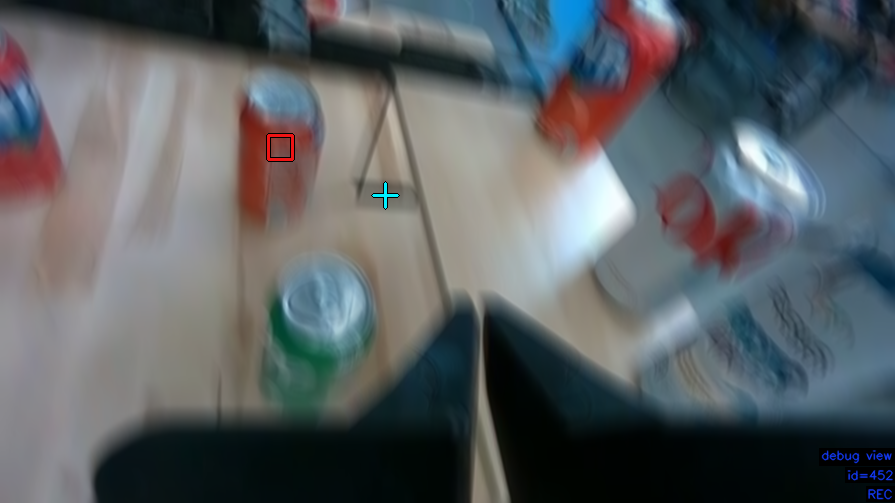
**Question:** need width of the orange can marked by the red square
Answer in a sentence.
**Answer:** The width across the orange can marked by the red square works out to 6.1 cm.

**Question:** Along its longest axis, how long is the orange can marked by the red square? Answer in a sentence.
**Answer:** The longest measurement of the orange can marked by the red square is around 12.5 cm.

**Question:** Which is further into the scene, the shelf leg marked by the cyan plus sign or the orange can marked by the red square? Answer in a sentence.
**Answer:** In terms of distance to the camera, between the shelf leg marked by the cyan plus sign and the orange can marked by the red square the larger belongs to the shelf leg.

